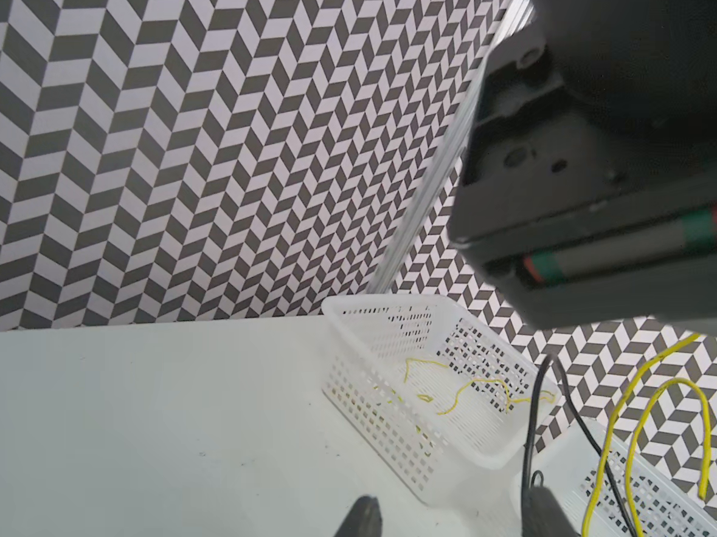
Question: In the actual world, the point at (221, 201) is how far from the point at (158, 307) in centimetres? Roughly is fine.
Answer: 15

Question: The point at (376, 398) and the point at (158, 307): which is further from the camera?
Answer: point at (158, 307)

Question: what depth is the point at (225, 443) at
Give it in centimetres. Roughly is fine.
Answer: 41

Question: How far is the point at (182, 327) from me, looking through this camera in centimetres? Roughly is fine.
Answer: 53

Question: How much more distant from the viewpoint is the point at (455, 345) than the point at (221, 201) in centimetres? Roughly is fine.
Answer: 17

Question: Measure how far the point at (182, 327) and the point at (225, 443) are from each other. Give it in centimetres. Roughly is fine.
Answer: 17

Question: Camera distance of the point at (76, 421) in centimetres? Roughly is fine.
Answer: 38

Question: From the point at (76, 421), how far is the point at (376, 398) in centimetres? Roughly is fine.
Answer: 27

